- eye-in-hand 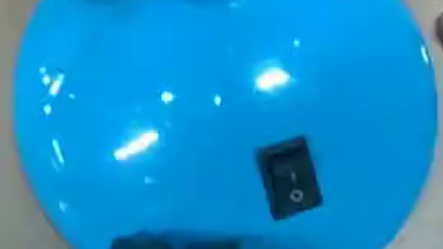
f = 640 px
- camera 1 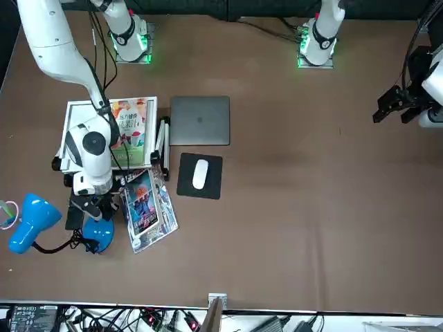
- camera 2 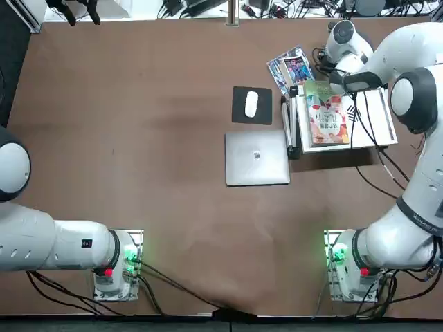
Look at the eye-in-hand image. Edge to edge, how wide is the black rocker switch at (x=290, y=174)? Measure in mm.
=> 15 millimetres.
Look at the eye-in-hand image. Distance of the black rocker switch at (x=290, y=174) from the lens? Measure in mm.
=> 175 millimetres.
